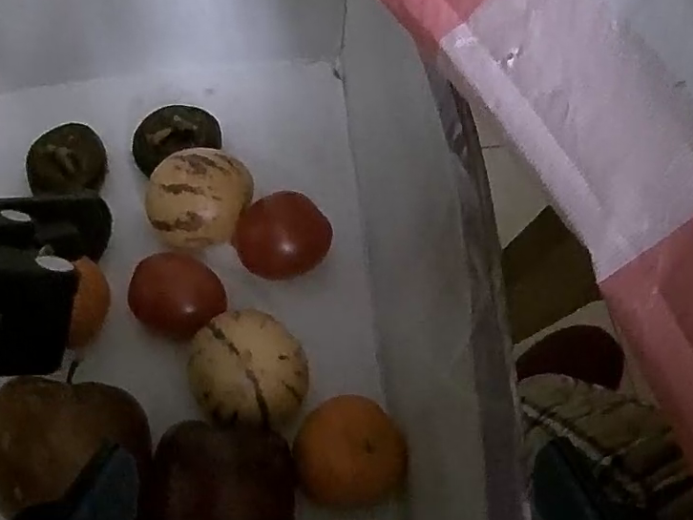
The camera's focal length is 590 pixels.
| front-most of the smaller orange @ (x=352, y=453), the dark round fruit @ (x=167, y=130) | the smaller orange |
| the smaller orange @ (x=352, y=453) measured width | 1.5 inches |
| gripper opening for the red tomato @ (x=283, y=234) | 1.5 inches |
| 3D dist the dark round fruit @ (x=167, y=130) to the smaller orange @ (x=352, y=453) | 6.3 inches |
| the red tomato @ (x=283, y=234) camera depth | 9.0 inches |
